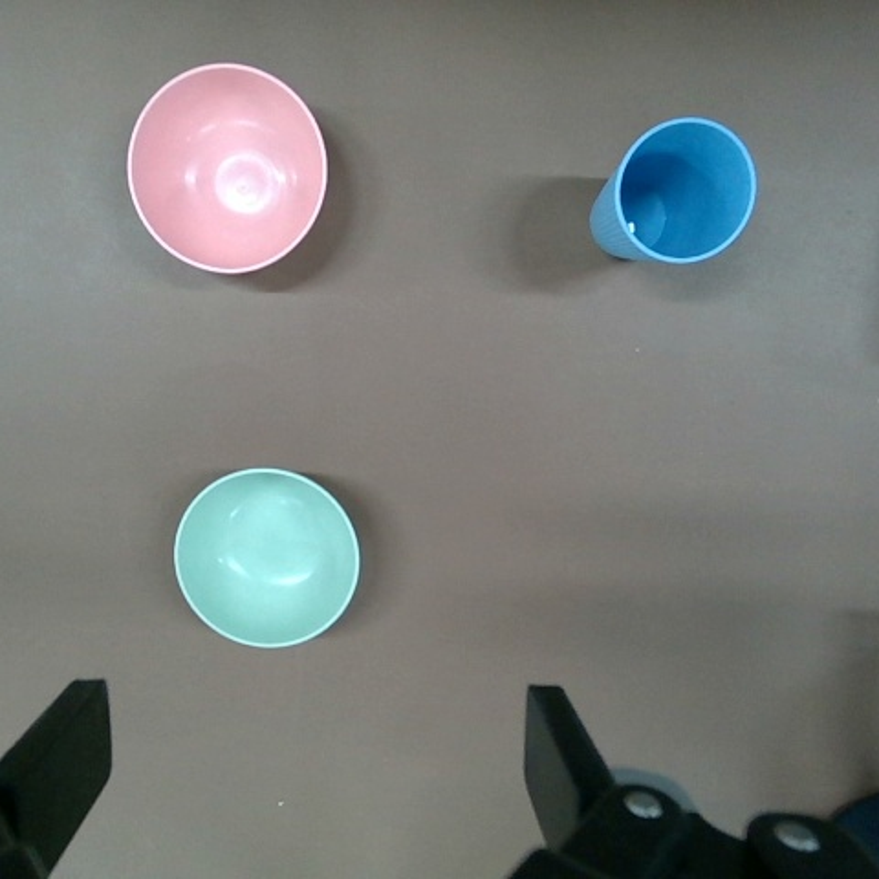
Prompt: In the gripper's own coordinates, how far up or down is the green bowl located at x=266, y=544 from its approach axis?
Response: 6.8 centimeters down

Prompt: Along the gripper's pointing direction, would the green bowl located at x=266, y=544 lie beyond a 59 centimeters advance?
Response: No

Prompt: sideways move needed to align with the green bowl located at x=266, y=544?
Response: 6.8 centimeters to the left

